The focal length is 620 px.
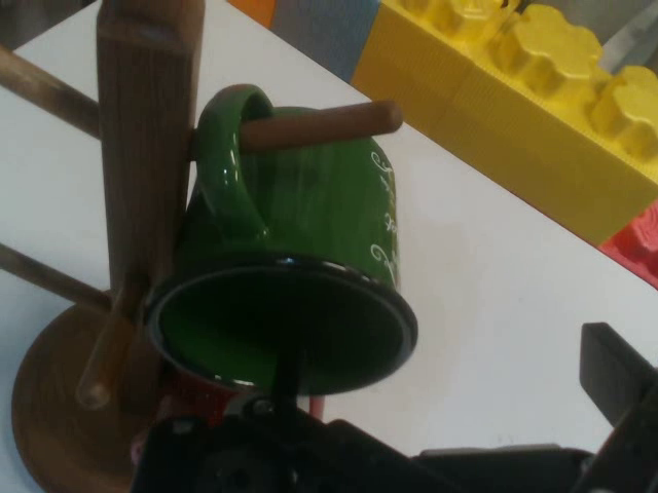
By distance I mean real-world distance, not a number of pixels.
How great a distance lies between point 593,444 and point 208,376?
0.36m

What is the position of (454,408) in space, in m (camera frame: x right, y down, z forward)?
(0.091, 0.119, 0.455)

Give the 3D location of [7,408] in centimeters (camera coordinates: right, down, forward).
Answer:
(-19.2, 9.7, 37.4)

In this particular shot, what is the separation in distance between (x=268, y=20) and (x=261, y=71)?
17.57 inches

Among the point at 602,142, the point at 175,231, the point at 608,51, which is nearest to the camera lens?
the point at 175,231

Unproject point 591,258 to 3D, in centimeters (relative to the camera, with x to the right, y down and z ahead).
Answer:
(23.9, 1.2, 57.1)

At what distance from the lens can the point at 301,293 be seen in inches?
9.72

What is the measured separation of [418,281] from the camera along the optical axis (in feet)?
1.66

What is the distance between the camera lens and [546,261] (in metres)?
0.56

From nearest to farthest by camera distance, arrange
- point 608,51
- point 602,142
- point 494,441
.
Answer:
1. point 494,441
2. point 602,142
3. point 608,51

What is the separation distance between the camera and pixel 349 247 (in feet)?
0.62

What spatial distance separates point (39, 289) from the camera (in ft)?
1.37

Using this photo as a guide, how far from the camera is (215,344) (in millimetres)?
231

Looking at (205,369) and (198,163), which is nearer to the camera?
(198,163)

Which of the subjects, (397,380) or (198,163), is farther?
(397,380)

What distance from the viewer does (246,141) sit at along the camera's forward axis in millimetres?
182

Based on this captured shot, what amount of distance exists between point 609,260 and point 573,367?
0.419 ft

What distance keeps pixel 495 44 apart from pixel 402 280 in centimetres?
54.9

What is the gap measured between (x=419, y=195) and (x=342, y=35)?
0.51m

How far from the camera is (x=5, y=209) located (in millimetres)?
440

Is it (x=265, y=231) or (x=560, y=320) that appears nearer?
(x=265, y=231)

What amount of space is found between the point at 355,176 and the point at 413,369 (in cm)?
28.3

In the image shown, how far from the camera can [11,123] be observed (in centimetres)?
47.7
